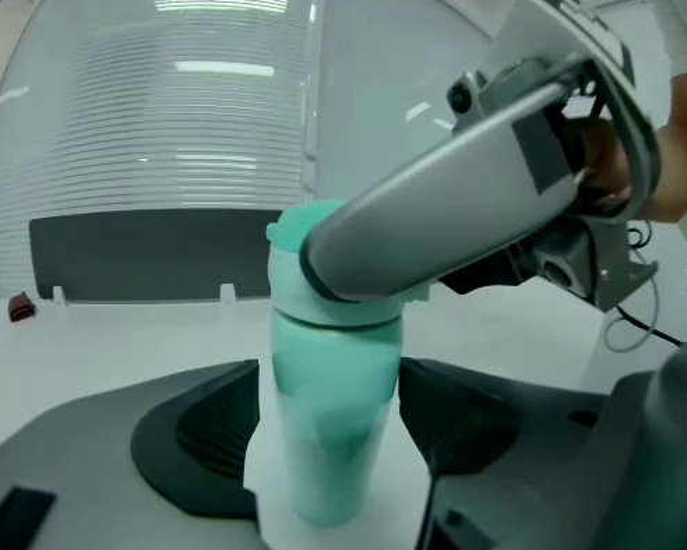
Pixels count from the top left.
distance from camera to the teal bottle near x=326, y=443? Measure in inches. 3
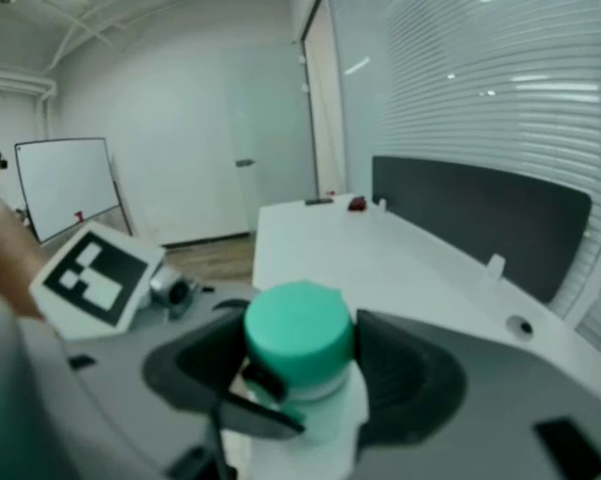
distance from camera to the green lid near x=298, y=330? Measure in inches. 3
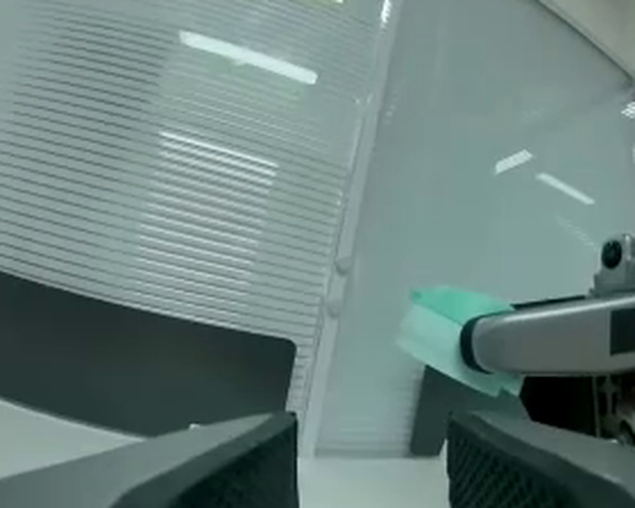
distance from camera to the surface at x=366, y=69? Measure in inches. 32
